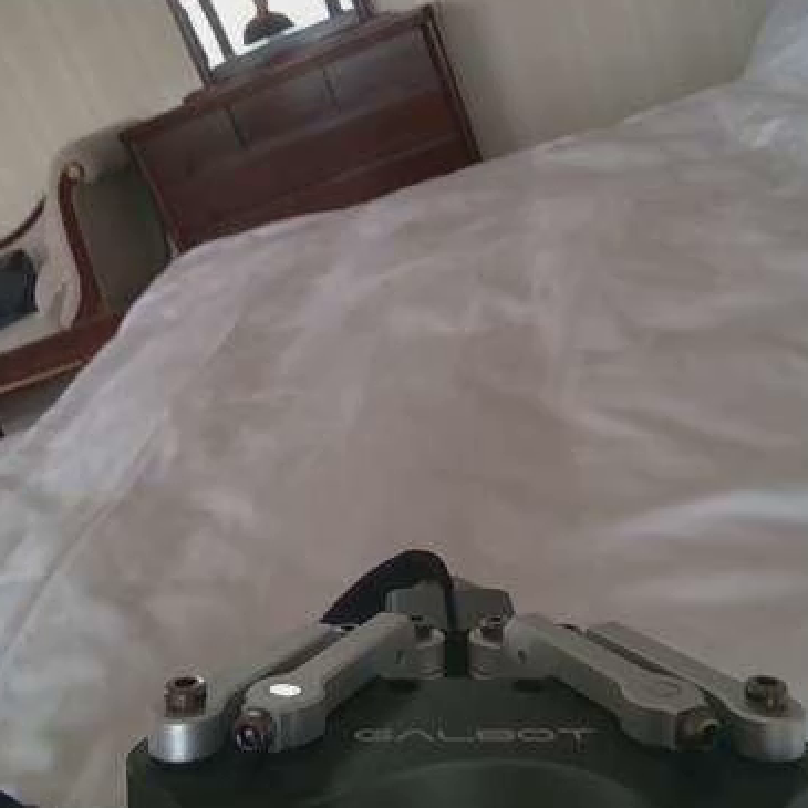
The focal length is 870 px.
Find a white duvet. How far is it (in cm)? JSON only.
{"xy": [738, 375], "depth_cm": 58.5}
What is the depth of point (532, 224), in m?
1.03
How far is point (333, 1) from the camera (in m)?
3.19
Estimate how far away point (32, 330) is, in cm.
308.9
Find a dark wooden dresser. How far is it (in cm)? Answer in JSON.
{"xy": [355, 120], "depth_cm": 293.9}
